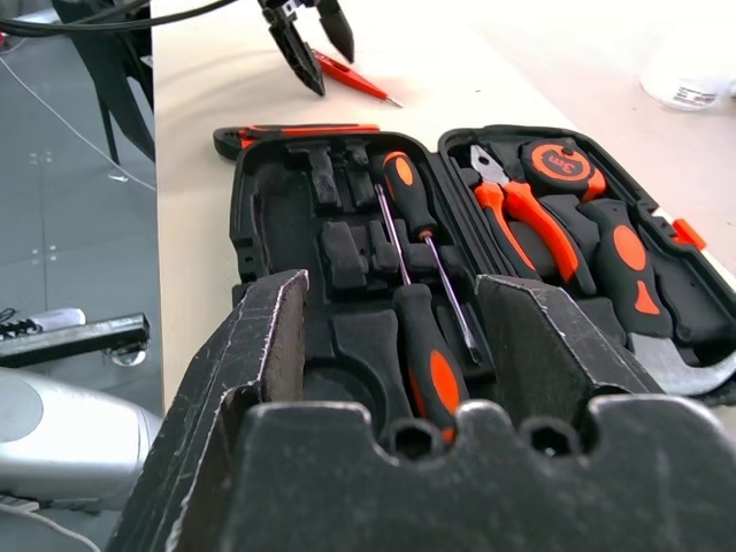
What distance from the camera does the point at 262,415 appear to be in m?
0.07

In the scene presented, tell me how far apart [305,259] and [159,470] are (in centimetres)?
22.0

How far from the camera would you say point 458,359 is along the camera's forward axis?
0.787ft

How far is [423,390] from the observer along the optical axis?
221mm

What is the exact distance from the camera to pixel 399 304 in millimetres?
252

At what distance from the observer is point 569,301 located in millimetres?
78

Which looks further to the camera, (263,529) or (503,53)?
(503,53)

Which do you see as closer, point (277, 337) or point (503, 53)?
point (277, 337)

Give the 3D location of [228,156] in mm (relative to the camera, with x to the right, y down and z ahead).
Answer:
(-105, -90, 352)

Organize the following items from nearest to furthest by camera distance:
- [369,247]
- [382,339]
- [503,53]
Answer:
1. [382,339]
2. [369,247]
3. [503,53]

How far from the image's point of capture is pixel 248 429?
6.4 cm

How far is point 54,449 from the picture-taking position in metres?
0.35

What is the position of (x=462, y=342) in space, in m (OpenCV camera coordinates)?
(0.053, 0.037, 0.249)

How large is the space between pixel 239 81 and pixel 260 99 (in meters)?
0.04

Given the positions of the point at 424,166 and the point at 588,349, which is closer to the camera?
the point at 588,349

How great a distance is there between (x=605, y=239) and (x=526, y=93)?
0.25 m

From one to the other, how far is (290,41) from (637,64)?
0.43m

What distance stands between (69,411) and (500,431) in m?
0.42

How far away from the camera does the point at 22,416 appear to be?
0.35 meters

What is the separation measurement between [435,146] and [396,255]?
166 mm

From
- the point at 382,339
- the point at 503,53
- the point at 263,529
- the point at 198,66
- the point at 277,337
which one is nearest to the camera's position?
the point at 263,529

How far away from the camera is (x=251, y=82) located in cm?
44.3

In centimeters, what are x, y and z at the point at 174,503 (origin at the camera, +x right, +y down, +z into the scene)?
(-2.6, 3.1, 6.2)
